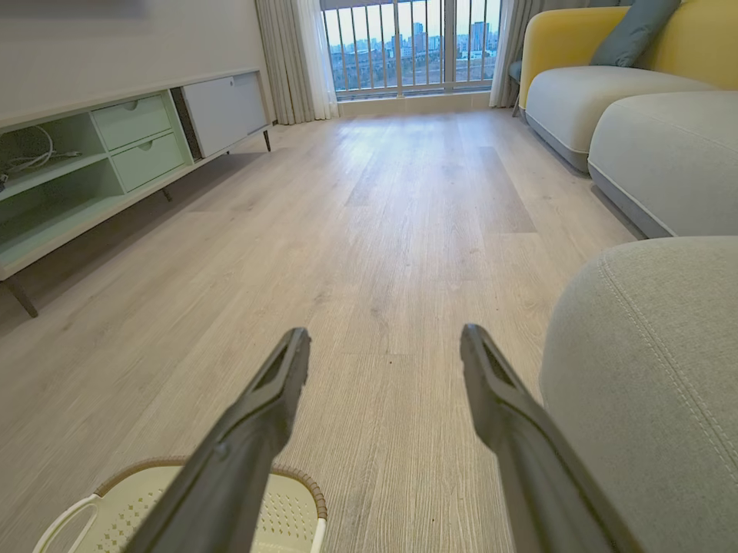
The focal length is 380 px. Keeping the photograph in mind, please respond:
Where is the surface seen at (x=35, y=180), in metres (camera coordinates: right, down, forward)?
(-0.997, -0.286, 1.151)

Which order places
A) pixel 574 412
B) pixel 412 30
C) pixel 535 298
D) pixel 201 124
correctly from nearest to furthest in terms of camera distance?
pixel 574 412, pixel 535 298, pixel 201 124, pixel 412 30

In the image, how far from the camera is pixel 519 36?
10.434 feet

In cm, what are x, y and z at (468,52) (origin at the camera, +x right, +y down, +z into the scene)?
(93.0, -209.2, 353.7)

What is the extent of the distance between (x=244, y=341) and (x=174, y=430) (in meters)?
0.26

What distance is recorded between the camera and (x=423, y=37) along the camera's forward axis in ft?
11.49

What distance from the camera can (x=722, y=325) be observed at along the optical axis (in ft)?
1.03

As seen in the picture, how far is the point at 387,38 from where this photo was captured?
11.519 ft

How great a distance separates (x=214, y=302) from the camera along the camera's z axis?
1.12 metres

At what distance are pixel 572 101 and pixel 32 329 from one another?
7.127 feet

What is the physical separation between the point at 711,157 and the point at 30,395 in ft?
5.34

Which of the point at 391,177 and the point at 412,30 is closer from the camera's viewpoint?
the point at 391,177

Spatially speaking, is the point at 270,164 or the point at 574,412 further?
the point at 270,164

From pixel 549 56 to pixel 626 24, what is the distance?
1.524 feet

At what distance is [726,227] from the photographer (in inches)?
29.63

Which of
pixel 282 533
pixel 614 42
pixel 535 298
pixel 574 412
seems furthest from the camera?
pixel 614 42

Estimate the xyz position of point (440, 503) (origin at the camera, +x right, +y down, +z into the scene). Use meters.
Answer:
(0.107, 0.339, 0.567)

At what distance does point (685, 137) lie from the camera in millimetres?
925

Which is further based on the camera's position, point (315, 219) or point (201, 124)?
point (201, 124)

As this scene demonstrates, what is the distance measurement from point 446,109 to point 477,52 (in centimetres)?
62.3

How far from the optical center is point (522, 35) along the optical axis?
3181mm

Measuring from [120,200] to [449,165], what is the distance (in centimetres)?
149.9

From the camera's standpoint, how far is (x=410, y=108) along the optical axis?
356.0 centimetres
